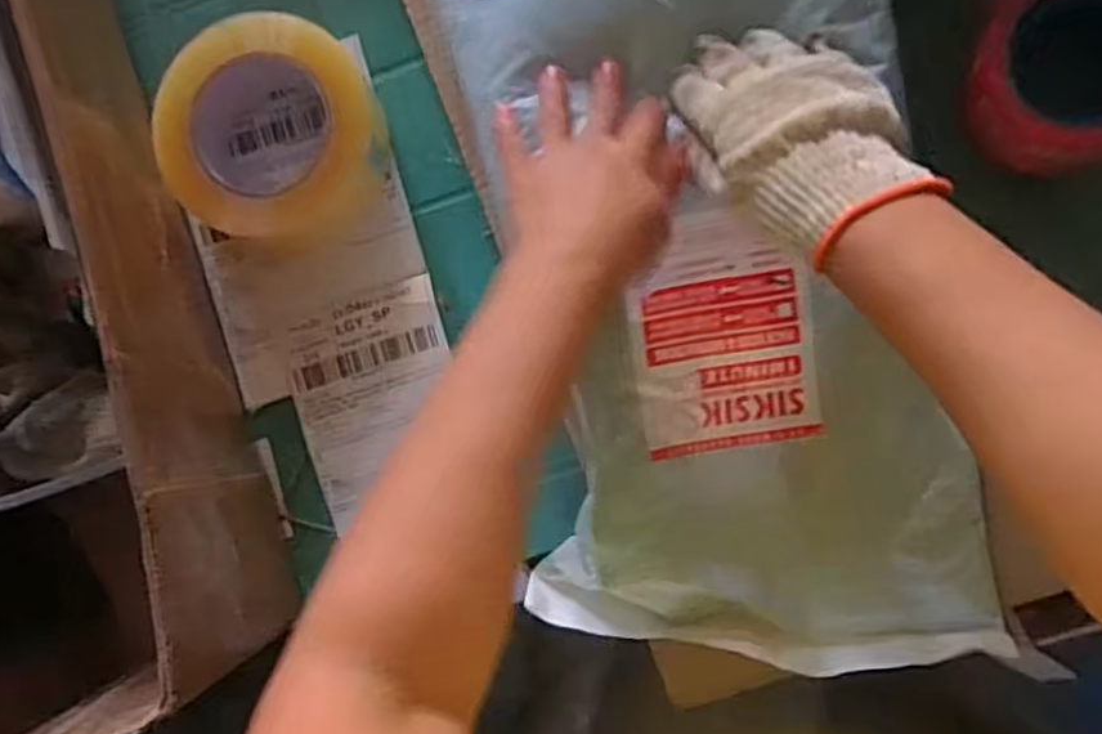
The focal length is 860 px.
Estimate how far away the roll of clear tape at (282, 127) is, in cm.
50.3
